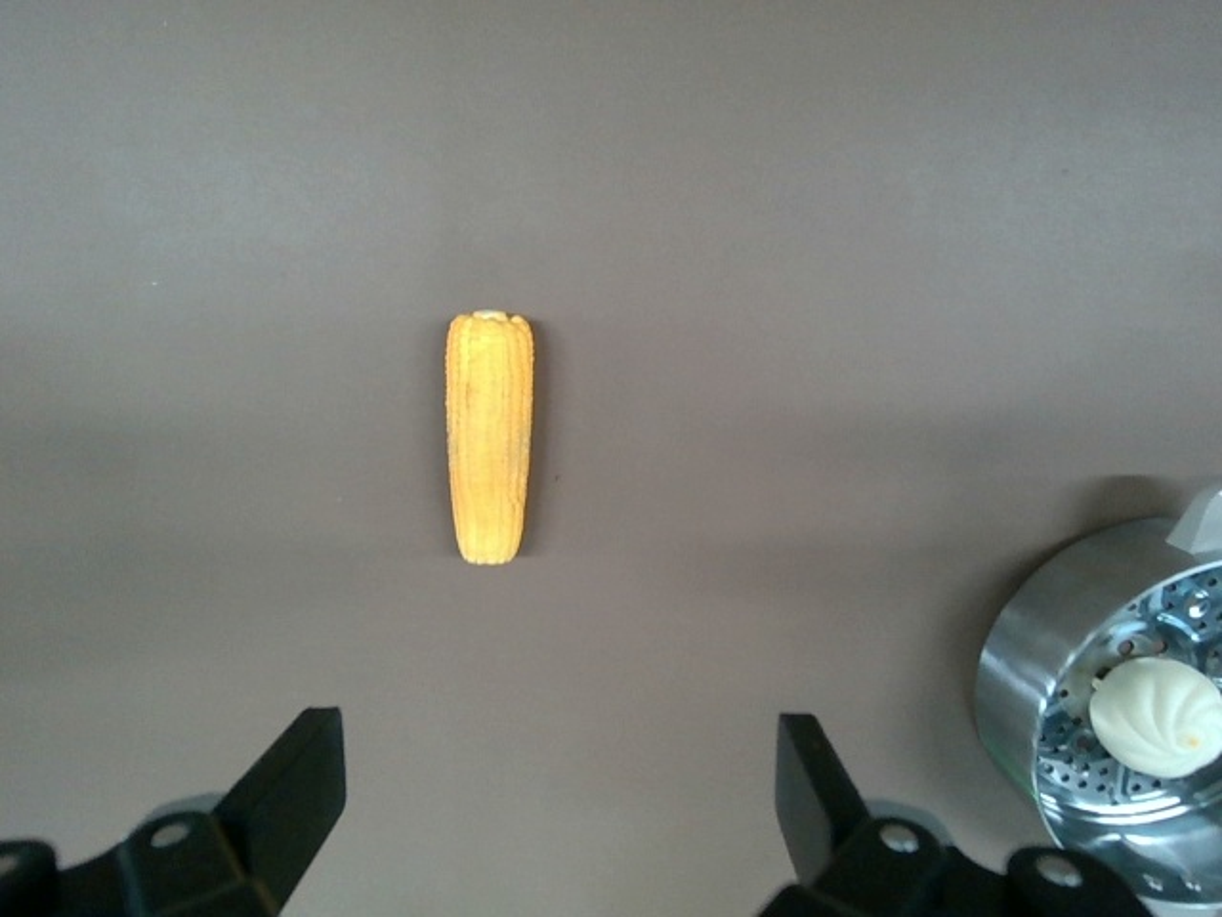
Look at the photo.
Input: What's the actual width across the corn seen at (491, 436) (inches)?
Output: ~2.0 inches
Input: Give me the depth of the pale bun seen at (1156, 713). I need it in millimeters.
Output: ~474 millimeters
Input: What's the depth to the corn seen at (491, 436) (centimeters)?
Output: ~43.4 centimeters
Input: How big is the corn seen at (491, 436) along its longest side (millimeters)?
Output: ~155 millimeters
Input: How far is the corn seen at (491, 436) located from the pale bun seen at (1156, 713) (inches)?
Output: ~18.1 inches
